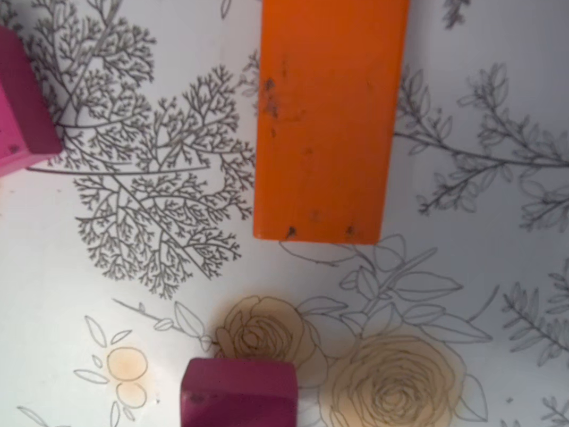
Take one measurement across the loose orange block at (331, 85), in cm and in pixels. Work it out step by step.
Physical size ~ 2.9 cm
Opposite edges: (259, 82), (398, 89)
Size in the image = sqrt((398 - 259)**2 + (89 - 82)**2) = 139 px
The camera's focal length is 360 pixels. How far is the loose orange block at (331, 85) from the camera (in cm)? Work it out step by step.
Distance from the camera = focal length * physical size / size in the image = 360 * 2.9 / 139 = 7.5 cm
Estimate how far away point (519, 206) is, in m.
0.091
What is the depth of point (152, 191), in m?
0.097
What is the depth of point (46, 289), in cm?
10.6
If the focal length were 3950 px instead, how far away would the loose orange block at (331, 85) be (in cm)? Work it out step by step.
Distance from the camera = focal length * physical size / size in the image = 3950 * 2.9 / 139 = 82.4 cm
